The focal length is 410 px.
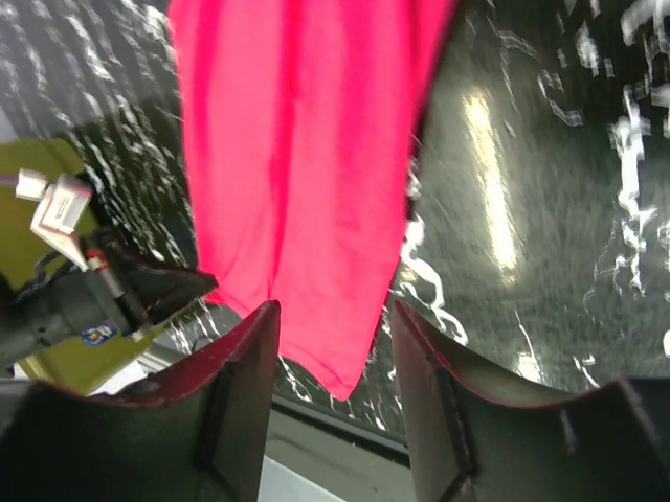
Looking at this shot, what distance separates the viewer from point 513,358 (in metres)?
0.250

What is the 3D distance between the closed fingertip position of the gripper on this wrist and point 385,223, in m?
0.121

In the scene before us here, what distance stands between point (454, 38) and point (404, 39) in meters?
0.024

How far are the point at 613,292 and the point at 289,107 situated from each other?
0.687 ft

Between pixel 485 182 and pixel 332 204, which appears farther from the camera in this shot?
pixel 332 204

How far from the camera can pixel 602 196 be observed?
178 millimetres

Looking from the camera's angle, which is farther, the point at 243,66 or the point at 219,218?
the point at 219,218

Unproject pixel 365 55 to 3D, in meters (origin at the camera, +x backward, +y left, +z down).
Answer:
(-0.212, -0.014, -0.104)

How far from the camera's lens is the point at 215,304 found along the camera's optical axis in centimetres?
48.8

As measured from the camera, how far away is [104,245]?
0.361 m

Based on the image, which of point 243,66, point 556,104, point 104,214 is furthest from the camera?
point 104,214

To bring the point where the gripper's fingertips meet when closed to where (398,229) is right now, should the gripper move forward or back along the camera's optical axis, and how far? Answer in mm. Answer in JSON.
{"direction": "forward", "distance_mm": 108}

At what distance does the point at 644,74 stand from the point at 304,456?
1.727 ft

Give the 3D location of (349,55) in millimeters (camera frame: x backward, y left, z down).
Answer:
(-217, -5, -106)

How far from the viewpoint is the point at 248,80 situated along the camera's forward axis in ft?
0.895

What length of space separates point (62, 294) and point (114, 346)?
261 mm

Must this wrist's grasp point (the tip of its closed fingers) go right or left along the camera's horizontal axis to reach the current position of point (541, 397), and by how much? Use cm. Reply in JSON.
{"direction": "right", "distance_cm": 2.2}

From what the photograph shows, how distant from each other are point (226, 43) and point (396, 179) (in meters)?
0.148

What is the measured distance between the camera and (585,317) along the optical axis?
209mm

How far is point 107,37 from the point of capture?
36.7cm

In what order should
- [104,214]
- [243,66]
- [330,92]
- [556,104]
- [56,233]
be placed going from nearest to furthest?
[556,104] < [330,92] < [243,66] < [56,233] < [104,214]

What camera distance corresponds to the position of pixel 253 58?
26.0 centimetres

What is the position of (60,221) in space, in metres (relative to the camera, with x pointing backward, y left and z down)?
(-0.332, 0.228, -0.028)

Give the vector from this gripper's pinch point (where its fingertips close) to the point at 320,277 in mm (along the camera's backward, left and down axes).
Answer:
(-170, 12, -2)

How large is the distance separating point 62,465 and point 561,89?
7.82 inches

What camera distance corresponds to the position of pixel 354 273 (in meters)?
0.296

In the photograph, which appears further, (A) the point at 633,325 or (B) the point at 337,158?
(B) the point at 337,158
